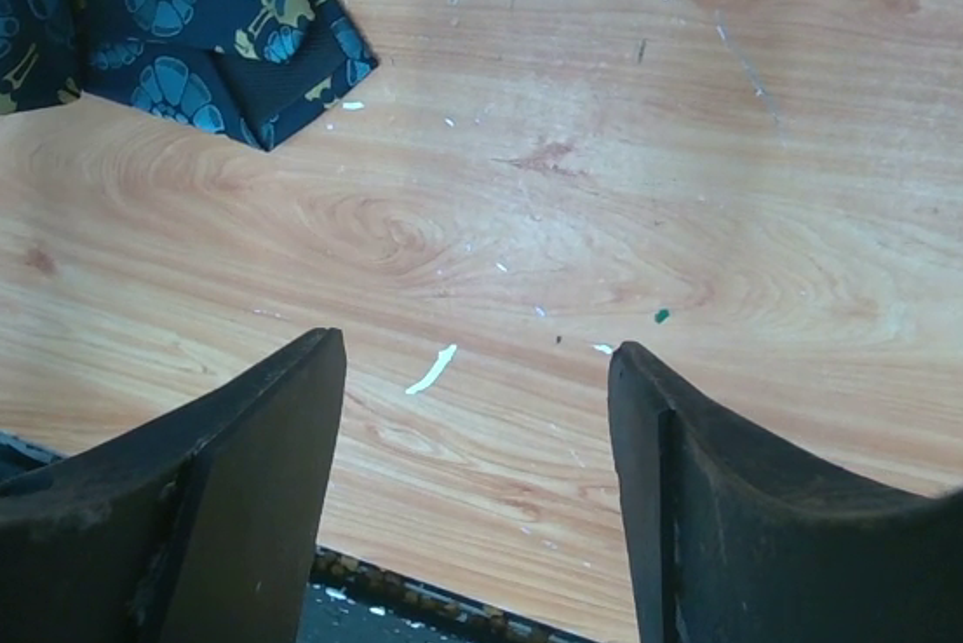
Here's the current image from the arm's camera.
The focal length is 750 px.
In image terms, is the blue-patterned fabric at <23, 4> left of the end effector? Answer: yes
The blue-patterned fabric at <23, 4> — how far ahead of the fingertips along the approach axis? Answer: 152 millimeters
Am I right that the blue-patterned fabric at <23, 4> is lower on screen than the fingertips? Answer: no
